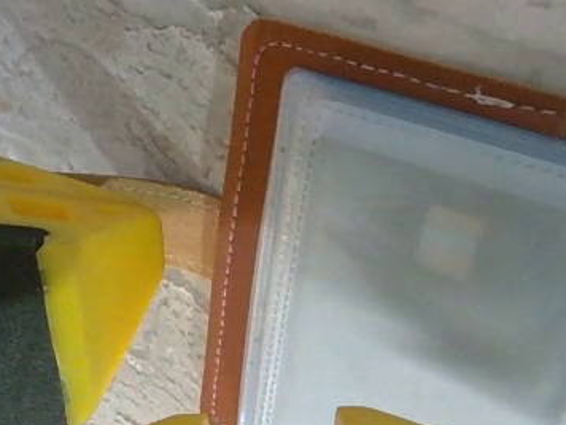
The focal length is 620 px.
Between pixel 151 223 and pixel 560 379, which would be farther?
pixel 151 223

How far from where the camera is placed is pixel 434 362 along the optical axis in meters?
0.107

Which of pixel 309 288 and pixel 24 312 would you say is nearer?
pixel 24 312

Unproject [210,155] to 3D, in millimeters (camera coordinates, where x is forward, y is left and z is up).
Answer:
(136, 16, 13)

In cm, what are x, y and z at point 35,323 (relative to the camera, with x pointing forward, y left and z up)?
(9.2, 3.7, -1.7)

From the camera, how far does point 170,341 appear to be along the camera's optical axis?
0.542ft

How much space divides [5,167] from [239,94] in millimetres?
48

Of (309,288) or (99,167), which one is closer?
(309,288)

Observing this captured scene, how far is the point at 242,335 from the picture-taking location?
14.1 cm

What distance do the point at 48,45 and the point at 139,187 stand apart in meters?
0.041

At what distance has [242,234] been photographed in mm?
132

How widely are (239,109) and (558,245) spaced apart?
64 mm

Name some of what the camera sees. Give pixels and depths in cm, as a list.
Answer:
- pale credit card [450,249]: 9.8 cm

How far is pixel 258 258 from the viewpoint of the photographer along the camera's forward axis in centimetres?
13.0

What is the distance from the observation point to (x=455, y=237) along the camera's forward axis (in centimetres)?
9.7

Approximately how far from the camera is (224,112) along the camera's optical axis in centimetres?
13.0

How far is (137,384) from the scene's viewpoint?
0.180 meters
